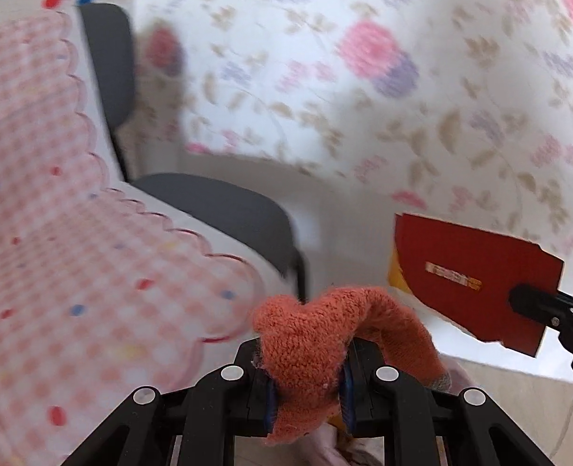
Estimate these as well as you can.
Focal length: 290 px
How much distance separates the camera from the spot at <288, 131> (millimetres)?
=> 561
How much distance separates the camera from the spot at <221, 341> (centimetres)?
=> 22
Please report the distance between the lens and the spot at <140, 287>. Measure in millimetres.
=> 243
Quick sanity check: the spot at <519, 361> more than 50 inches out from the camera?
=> no
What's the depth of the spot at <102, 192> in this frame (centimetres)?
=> 41
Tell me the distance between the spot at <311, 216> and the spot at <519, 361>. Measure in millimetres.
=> 760
